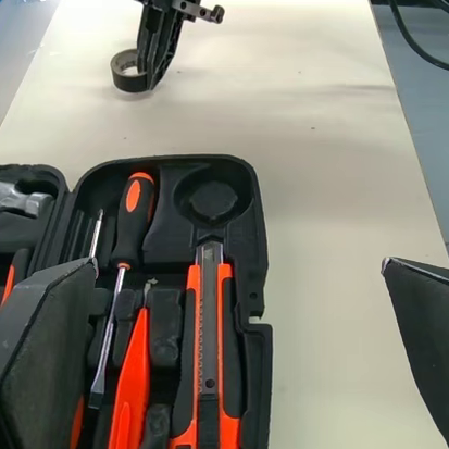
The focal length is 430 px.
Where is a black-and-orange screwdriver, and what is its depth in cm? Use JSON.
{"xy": [204, 428], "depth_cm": 22.3}
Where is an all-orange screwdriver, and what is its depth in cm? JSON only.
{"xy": [135, 214], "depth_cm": 30.5}
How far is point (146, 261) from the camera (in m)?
0.291
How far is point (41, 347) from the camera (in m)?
0.071
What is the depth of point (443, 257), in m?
0.283
